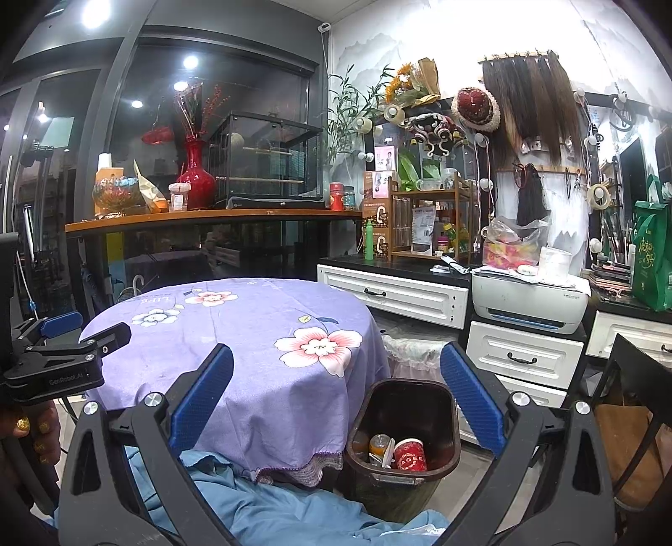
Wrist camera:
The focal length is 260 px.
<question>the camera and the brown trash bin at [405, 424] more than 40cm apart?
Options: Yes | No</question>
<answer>Yes</answer>
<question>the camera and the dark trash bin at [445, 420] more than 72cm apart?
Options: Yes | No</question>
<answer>No</answer>
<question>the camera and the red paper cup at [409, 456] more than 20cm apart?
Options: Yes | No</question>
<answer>Yes</answer>
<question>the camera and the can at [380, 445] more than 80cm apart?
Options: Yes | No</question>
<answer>No</answer>
